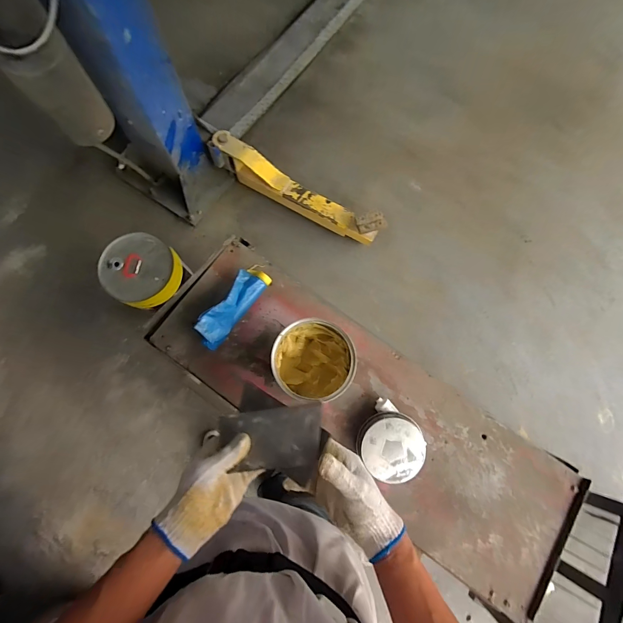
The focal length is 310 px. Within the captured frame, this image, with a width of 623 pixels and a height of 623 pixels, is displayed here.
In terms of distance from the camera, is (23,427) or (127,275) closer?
(127,275)

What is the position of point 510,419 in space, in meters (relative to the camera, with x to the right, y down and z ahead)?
(0.858, 0.468, 1.347)

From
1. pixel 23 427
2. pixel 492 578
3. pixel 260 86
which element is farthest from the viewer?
pixel 260 86

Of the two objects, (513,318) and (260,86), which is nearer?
(513,318)

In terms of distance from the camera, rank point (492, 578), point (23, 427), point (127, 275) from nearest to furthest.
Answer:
point (492, 578), point (127, 275), point (23, 427)

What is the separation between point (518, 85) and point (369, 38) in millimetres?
917

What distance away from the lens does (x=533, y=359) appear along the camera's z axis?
1.40m

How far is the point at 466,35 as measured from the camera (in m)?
1.92

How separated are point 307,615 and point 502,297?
4.994 ft

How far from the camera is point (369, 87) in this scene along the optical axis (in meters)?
1.73

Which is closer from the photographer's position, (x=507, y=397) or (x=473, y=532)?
(x=473, y=532)

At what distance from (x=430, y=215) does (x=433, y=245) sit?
0.17m

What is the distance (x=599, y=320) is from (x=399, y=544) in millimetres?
1633

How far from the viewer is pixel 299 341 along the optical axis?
660 millimetres

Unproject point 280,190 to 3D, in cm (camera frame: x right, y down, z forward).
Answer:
(-14.6, -57.5, 147.6)

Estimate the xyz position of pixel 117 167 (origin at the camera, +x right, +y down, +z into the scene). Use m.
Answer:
(-0.972, -0.723, 1.560)

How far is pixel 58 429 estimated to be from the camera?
1.25m

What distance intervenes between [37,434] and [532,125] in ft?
9.11

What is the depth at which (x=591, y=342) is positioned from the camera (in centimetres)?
140.7

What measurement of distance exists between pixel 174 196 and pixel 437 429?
1.51 metres

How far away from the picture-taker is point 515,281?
148.8 cm

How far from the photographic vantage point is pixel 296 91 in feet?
5.62

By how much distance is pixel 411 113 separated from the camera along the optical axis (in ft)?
5.64
